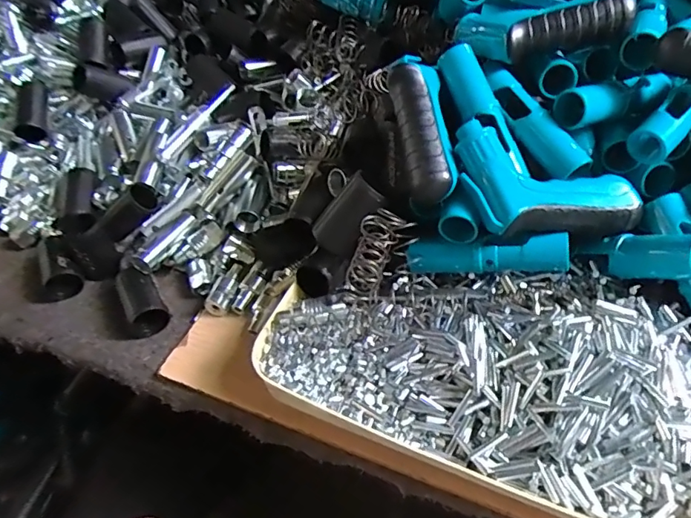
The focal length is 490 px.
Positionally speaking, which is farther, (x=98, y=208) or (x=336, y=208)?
(x=98, y=208)

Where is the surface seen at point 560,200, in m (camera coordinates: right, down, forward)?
(0.154, -0.042, 0.345)

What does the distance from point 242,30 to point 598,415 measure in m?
0.56

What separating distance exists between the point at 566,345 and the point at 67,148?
1.880 ft

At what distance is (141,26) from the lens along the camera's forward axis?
0.65 m

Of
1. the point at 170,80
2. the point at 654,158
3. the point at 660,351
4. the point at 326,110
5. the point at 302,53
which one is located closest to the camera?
the point at 660,351

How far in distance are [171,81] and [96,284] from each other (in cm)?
27.5

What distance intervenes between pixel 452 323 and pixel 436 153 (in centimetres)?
12.8

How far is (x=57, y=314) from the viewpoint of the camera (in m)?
0.48

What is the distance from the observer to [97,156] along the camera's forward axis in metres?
0.58

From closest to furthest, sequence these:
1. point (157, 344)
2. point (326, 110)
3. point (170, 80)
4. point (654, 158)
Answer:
point (654, 158)
point (157, 344)
point (326, 110)
point (170, 80)

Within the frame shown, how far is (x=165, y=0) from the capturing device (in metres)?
0.69

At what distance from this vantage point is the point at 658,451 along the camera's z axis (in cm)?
30.0

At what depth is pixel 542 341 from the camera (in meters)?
0.33

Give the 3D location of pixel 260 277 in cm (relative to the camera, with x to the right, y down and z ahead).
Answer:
(-7.8, 1.7, 46.3)

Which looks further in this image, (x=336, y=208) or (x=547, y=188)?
(x=336, y=208)

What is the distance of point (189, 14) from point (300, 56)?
0.26 metres

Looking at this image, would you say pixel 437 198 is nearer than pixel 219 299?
Yes

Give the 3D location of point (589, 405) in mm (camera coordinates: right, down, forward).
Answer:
(148, 89, 293)

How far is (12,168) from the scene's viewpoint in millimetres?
589

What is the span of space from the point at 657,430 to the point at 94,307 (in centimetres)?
47.3

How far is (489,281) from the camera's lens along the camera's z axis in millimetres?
390

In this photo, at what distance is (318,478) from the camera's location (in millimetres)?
803
